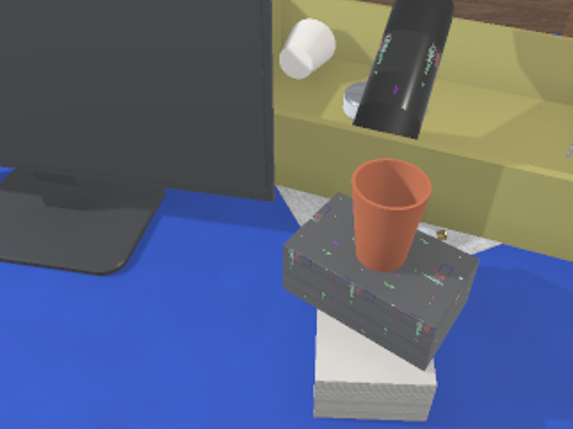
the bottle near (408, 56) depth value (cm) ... 71
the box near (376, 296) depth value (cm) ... 49
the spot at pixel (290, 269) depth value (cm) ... 55
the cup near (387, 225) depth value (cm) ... 46
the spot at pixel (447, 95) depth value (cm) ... 97
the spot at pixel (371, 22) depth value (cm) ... 99
